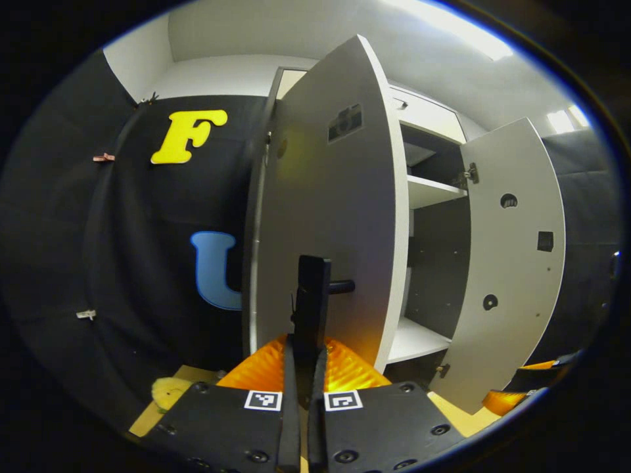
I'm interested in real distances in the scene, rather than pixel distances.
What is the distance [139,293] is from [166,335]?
0.172 m

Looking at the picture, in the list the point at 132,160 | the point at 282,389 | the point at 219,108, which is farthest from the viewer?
the point at 219,108

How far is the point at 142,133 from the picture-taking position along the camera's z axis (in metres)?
0.462

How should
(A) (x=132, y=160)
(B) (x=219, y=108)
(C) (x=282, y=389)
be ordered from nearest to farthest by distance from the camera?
(C) (x=282, y=389) < (A) (x=132, y=160) < (B) (x=219, y=108)

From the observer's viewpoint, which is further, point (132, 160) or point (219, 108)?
point (219, 108)

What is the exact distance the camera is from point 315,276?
10.6 cm

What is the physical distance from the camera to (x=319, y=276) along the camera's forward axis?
0.342 feet

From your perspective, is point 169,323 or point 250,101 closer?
point 169,323

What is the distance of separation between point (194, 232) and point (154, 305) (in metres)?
0.300

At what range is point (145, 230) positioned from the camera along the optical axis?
0.475m

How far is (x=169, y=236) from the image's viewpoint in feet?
1.643

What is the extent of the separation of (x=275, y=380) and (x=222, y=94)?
88.6 cm

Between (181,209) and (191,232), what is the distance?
0.082 meters

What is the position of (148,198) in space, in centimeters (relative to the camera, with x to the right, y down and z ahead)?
(-50.1, -13.6, 47.7)

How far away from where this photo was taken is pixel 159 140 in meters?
0.489

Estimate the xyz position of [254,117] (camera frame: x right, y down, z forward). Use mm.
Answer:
(-197, -455, 582)

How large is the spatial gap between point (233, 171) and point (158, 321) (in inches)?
22.86

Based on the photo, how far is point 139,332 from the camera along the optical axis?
0.436 m

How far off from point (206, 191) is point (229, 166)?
109mm

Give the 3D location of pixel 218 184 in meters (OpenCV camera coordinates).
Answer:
(-0.278, -0.171, 0.545)

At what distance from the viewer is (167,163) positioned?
502 millimetres

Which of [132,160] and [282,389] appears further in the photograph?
[132,160]

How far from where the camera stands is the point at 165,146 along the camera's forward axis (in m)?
0.498
